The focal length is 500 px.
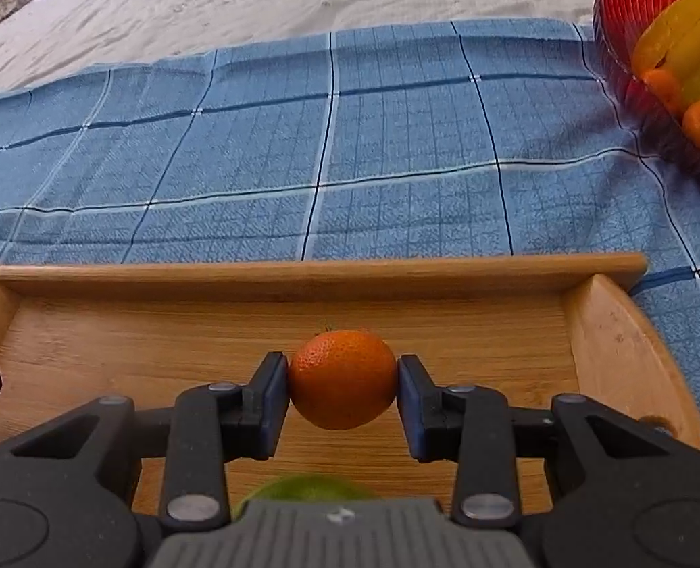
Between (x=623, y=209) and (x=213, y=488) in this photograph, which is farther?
(x=623, y=209)

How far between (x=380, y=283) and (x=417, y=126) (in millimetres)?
149

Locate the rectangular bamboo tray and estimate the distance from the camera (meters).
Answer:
[282, 278], 0.228 meters

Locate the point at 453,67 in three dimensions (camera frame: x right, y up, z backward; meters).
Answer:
(0.083, 0.170, -0.367)

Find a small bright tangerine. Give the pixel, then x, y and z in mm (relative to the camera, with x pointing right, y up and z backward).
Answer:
[342, 379], at (-2, -25, -130)

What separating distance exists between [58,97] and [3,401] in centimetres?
33.8

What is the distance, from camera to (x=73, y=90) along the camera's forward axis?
0.417 metres

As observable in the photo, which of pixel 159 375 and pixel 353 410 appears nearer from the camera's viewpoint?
pixel 353 410

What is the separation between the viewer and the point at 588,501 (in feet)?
0.188

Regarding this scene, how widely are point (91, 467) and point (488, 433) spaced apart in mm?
63

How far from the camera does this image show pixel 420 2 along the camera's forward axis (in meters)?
0.501

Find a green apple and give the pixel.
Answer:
(309,487)

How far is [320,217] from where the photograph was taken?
0.921 feet

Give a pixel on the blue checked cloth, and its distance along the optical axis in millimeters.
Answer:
(417, 136), 318 millimeters

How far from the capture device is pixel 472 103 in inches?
13.12

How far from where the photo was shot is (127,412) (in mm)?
84

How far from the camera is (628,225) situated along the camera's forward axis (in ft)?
0.813

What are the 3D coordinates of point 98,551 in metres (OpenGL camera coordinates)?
(-0.029, -0.032, -0.047)

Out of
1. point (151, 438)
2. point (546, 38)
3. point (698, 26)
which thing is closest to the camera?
point (151, 438)

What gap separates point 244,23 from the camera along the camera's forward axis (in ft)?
1.706

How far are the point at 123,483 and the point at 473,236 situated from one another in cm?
22.1
